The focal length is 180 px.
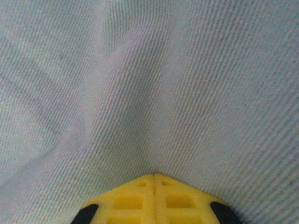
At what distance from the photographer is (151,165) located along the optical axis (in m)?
0.087

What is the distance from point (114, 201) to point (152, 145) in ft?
0.094

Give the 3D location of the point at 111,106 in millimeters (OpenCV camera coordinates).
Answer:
(-17, -3, 79)

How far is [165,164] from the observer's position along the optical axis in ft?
0.265

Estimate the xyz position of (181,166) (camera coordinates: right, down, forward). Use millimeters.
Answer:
(13, 23, 77)

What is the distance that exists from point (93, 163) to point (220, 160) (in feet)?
0.181

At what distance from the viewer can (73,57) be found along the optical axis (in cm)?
9.9

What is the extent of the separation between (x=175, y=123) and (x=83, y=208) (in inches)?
1.77

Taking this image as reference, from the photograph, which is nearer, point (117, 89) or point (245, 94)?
point (245, 94)

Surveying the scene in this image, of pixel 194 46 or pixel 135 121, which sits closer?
pixel 194 46

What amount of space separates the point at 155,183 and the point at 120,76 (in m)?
0.048

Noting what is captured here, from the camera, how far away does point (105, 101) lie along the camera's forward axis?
79 mm

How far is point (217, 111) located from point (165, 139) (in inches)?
1.01

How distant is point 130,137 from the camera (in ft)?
0.276

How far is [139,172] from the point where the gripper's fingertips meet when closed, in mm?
11

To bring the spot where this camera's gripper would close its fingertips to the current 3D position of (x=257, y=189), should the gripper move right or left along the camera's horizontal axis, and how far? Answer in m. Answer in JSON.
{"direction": "right", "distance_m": 0.030}

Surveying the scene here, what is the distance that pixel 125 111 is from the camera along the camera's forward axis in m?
0.080

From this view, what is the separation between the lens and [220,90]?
60mm

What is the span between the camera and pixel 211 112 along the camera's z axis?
0.064m

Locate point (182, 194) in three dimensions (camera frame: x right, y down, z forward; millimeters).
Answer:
(12, 32, 71)

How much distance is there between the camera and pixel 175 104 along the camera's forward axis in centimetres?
7.2

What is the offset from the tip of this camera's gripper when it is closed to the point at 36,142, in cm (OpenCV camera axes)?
(-6.6, -1.9, 0.9)

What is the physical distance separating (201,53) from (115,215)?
60 millimetres
